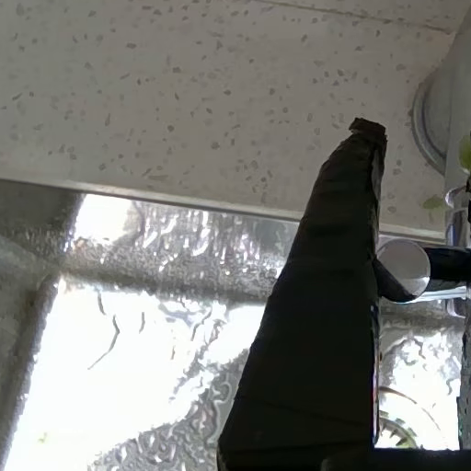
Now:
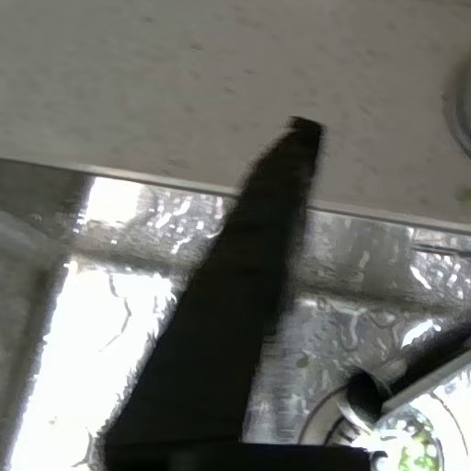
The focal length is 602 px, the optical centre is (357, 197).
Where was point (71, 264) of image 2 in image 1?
[59, 284]
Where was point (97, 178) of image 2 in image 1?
[85, 195]
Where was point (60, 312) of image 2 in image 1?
[49, 331]
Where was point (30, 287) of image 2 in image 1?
[20, 307]
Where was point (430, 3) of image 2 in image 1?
[395, 26]
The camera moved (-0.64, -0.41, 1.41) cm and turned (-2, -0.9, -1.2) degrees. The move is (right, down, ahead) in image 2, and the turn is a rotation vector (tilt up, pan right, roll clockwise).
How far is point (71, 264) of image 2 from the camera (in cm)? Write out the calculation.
In image 1: (59, 284)
Lens distortion: small
With the camera's turn undone = (59, 284) rotated by (2, 0.9, 1.2) degrees = (70, 256)
Disparity in y = 256 - 264 = -8 px, too small to triangulate
Depth: about 38.3 cm
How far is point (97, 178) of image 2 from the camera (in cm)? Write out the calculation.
In image 1: (85, 195)
Lens distortion: small
With the camera's turn undone = (85, 195) rotated by (2, 0.9, 1.2) degrees = (96, 168)
Disparity in y = 168 - 178 = -10 px
Pixels from centre = 168 - 197 = -29 px
Depth = (focal length * move down - pixels from centre * move ahead) / disparity = (602 * (-0.41) - (-29) * 1.41) / (-10) = (-246.82 - (-40.89)) / (-10) = -205.93 / (-10) = 20.6 cm
